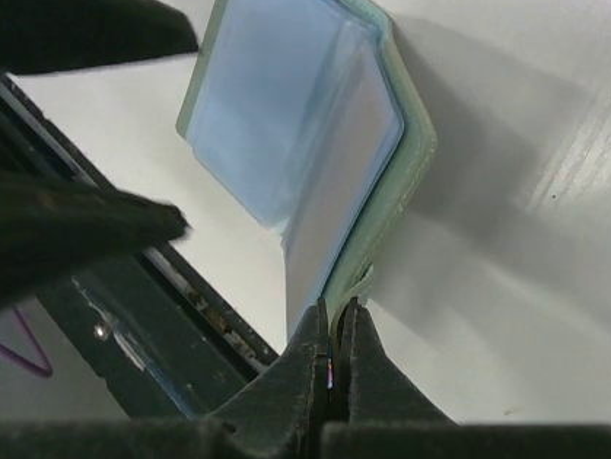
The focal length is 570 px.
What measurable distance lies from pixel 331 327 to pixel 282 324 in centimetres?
14.9

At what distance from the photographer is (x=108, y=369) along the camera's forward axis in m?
0.419

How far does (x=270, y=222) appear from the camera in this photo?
0.252 m

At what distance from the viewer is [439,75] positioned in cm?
18.5

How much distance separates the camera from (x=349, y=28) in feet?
0.643

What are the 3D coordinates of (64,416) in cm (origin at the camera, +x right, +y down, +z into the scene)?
(-20.5, 16.0, 50.8)

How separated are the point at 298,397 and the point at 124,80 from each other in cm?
27.2

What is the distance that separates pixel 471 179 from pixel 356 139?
0.140 feet

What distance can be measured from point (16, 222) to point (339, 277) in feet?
0.265

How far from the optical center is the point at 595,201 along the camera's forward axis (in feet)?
0.519

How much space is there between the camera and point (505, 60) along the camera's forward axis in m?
0.168

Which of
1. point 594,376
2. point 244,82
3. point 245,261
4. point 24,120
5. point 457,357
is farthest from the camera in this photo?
point 24,120

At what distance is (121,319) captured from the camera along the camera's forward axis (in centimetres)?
38.9

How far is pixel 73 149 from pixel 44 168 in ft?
0.151

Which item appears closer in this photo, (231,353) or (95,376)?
(231,353)

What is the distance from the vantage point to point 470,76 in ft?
0.583

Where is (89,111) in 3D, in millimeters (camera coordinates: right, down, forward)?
(-127, -70, 354)

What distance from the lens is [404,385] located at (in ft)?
0.299

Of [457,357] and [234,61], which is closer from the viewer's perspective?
[457,357]

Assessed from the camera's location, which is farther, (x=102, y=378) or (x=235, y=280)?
(x=102, y=378)

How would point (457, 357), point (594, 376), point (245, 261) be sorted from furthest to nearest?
point (245, 261) → point (457, 357) → point (594, 376)

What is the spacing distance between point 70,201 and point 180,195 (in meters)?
0.171

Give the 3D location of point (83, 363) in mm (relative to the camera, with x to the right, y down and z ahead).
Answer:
(-167, 102, 450)
